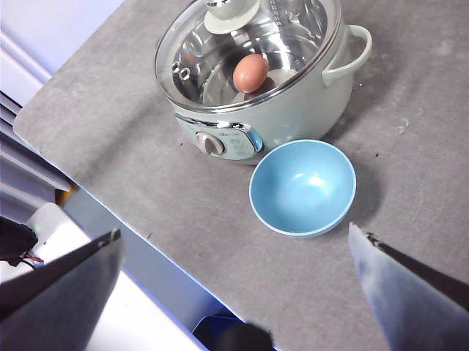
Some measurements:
[request] Measured directly from the gripper's fingertips, is the lid at (290, 32) more than 29cm away?
[reply] Yep.
[request] Should the gripper move right or left so that it ends up farther from the brown egg at (250, 73)?
[reply] Left.
[request] In the camera frame, which vertical direction should the end effector take to move toward the brown egg at (250, 73): up or down?
[reply] Up.
